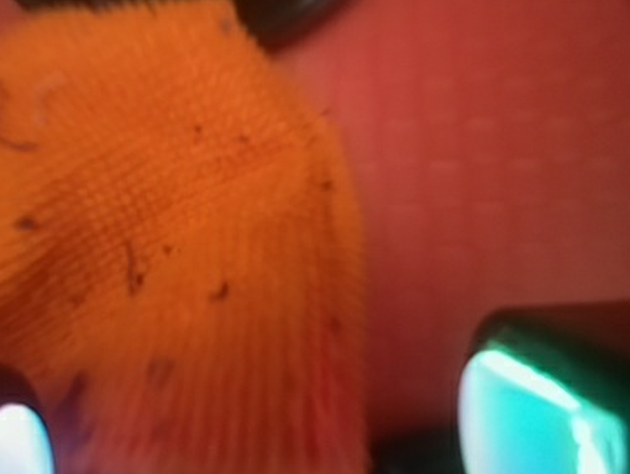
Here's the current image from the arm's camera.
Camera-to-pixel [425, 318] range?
11 centimeters
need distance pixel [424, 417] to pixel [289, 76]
7 centimeters
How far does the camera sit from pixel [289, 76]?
11 centimeters
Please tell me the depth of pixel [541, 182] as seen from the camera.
11 centimeters
